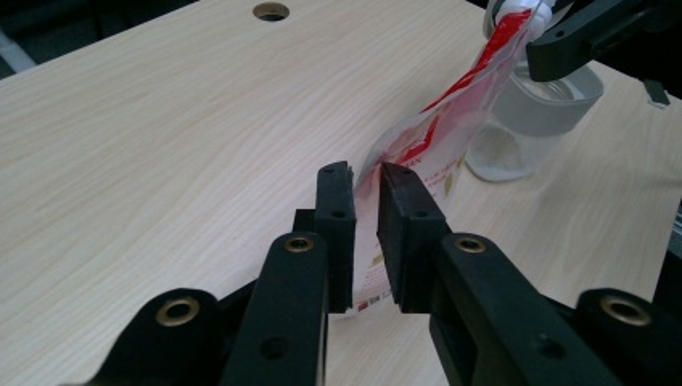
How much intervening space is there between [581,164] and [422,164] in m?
0.32

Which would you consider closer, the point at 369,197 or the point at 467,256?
the point at 467,256

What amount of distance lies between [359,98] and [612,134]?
291 mm

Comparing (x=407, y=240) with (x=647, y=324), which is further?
(x=407, y=240)

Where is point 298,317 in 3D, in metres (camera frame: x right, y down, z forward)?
(-0.007, 0.020, 0.055)

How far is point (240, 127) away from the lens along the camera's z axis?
34.8 cm

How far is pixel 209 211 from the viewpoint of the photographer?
0.29m

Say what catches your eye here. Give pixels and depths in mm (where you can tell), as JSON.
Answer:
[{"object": "frosted open jar", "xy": [531, 121], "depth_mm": 275}, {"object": "film", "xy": [435, 137]}]

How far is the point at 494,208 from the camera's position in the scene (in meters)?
0.32

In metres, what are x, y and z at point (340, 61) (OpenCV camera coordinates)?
(-0.001, -0.159, 0.422)

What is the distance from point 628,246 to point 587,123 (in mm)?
161

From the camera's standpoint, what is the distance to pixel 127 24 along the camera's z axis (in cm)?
106.9

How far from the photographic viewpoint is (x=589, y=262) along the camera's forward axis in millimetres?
299

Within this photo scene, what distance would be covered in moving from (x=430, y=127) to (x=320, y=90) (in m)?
0.29

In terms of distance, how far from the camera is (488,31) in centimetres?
28.6

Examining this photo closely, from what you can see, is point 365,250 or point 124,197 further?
point 124,197

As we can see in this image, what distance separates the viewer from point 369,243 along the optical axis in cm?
13.2

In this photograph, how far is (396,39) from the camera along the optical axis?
18.15 inches
